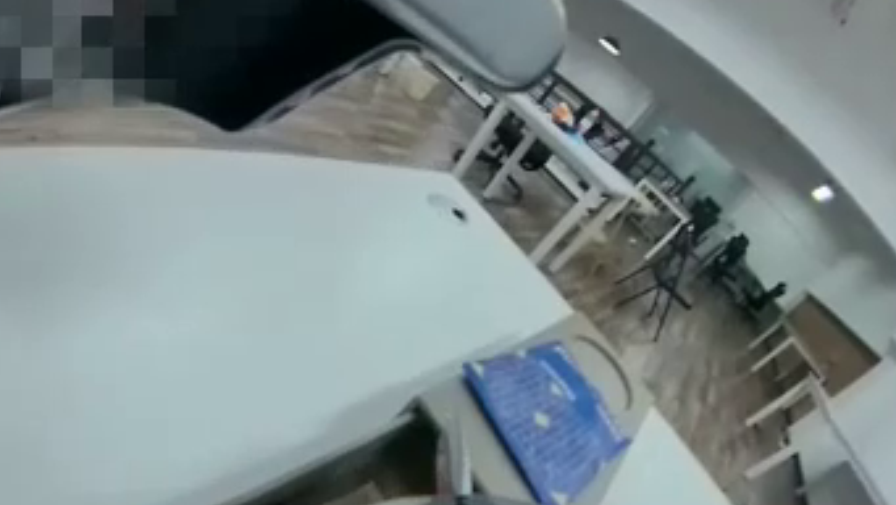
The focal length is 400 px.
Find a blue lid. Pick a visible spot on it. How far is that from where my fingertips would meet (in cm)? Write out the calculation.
Where the fingertips would meet: at (442, 489), depth ≈ 10.7 cm
Blue lid: at (542, 419), depth ≈ 22.9 cm
Forward = object depth - fingertip depth = 22.9 - 10.7 = 12.2 cm
Right of the fingertips ≈ 5.2 cm
Down from the fingertips ≈ 1.7 cm
Straight-line distance = √(forward² + right² + down²) = √(12.2² + 5.2² + 1.7²) = 13.4 cm
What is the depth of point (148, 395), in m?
0.177
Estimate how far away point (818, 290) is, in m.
4.793
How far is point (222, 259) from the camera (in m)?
0.264
